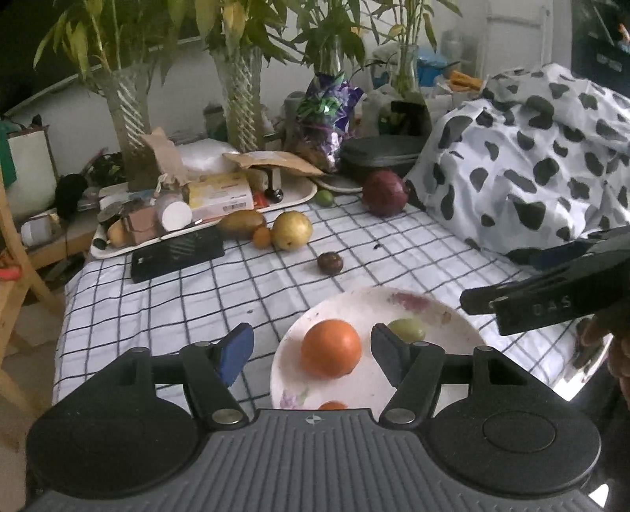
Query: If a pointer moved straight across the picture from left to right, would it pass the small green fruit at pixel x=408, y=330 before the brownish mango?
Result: No
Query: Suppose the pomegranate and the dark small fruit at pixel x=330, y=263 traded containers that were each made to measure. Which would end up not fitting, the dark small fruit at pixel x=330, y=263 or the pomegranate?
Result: The pomegranate
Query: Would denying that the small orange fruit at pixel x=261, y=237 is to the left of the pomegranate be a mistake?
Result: Yes
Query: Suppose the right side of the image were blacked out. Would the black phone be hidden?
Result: No
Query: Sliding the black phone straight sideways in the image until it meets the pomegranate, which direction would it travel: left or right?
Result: Right
